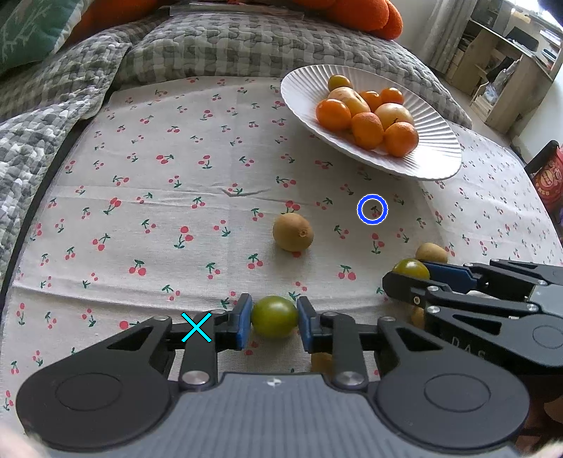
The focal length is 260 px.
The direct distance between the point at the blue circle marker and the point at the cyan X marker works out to 19 cm.
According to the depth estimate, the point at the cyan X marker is 9 cm from the camera.
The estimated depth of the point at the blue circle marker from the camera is 22 cm.
